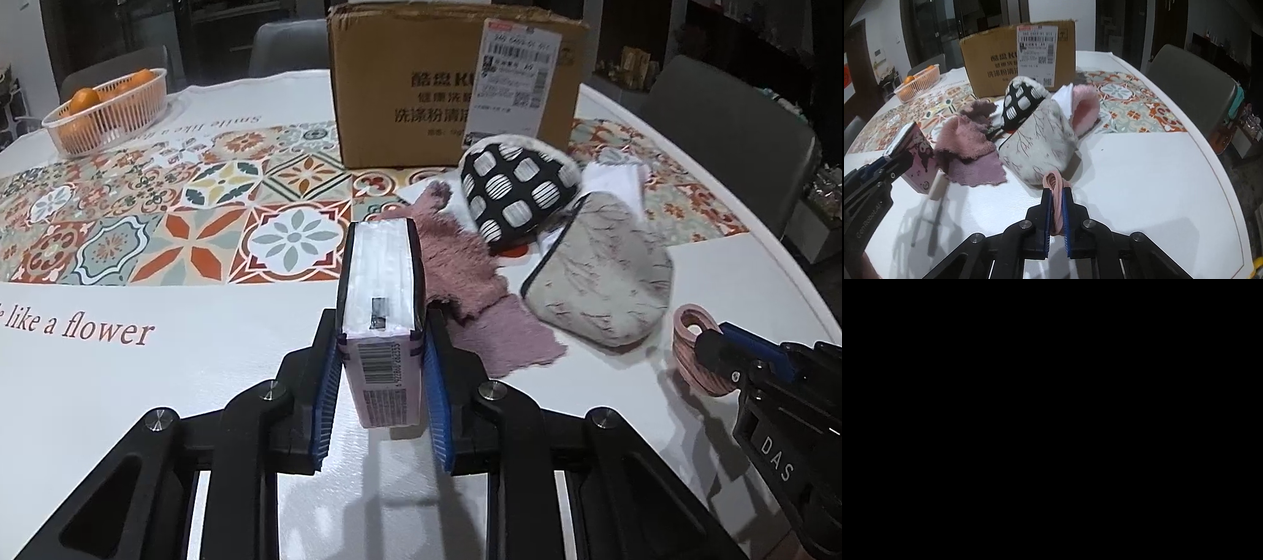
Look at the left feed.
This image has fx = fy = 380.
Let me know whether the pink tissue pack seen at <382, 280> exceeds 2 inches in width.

No

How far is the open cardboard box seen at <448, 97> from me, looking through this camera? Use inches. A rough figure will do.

12

